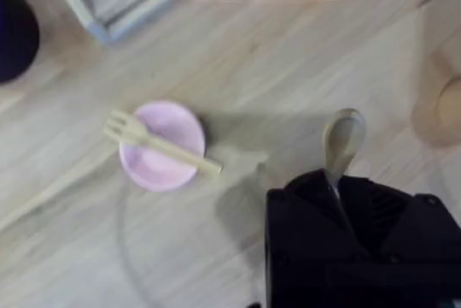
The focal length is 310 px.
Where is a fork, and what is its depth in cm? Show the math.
Pixel: (160, 146)
Opposite edges: (107, 121), (221, 164)
Apparent span = sqrt((221 - 107)^2 + (164 - 121)^2) = 122 px
Physical span ≈ 11.7 cm
Distance = focal length * physical span / apparent span = 310 * 11.7 / 122 = 29.7 cm
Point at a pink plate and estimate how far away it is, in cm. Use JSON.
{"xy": [160, 167], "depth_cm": 29.7}
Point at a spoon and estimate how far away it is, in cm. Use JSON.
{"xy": [343, 146], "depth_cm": 20.0}
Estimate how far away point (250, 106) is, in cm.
30.3
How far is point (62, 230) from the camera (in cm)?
29.7
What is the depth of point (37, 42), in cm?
29.6
